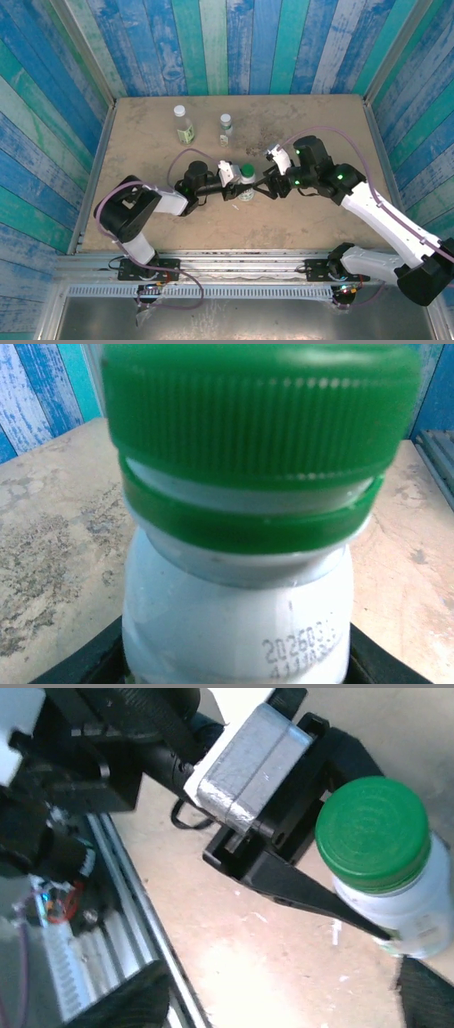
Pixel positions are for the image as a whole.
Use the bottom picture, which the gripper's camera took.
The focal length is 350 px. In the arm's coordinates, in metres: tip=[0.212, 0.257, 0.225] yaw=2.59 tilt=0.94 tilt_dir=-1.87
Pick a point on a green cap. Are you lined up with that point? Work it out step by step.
Green cap: at (372, 835)
Spot straight below the gripper: (374, 1000)
Error right in the image ≈ 0.027 m
Error up in the image ≈ 0.046 m
Image right, in the arm's axes = (cos(yaw), sin(yaw)) = (cos(2.59), sin(2.59)) = (-0.852, 0.524)
Image up, in the arm's axes = (-sin(yaw), cos(yaw)) = (-0.524, -0.852)
Move = error right * image right + error up * image up = 0.027 * (-0.852, 0.524) + 0.046 * (-0.524, -0.852) = (-0.047, -0.025) m
New position = tip + move = (0.212, 0.257) + (-0.047, -0.025) = (0.165, 0.232) m
Distance to move = sqrt((-0.047)^2 + (-0.025)^2) = 0.053 m
Lined up (within 0.02 m)? 0.053 >= 0.02, so no
